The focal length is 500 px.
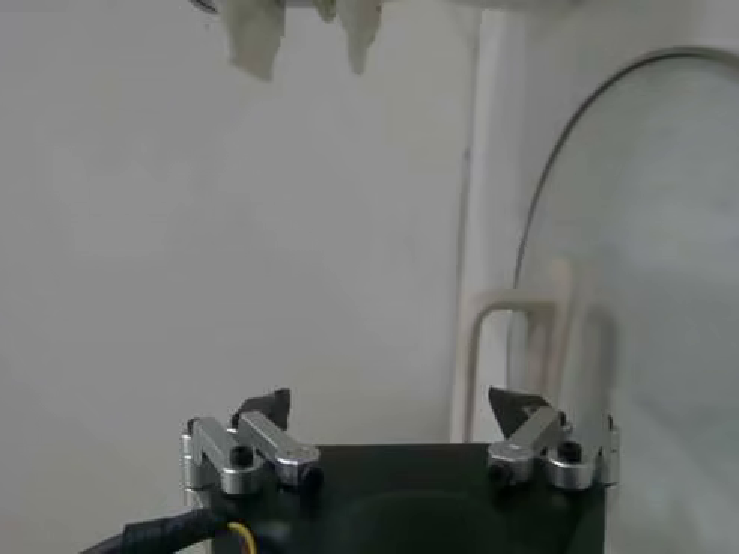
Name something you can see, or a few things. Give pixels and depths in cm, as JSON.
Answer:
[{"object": "lid", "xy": [662, 241], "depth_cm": 19.6}]

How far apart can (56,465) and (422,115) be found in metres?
0.695

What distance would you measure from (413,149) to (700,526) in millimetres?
495

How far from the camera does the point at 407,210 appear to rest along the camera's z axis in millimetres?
611

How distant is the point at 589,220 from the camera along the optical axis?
26.0 centimetres

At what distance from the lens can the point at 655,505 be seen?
0.633ft

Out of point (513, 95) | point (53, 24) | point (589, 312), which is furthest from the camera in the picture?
point (53, 24)

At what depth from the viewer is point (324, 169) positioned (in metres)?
0.603

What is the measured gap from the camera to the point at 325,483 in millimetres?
154

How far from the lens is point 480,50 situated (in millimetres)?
557

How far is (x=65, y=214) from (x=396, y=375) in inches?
18.54

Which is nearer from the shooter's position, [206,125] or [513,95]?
[513,95]

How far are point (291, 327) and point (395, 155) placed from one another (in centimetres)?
25.3

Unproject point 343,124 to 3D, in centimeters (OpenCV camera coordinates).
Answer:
(-3.1, -18.2, 59.3)

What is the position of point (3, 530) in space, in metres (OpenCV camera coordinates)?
(-0.541, 0.374, 0.714)

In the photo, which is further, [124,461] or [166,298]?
[124,461]

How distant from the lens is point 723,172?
164 mm

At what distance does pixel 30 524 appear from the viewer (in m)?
0.712
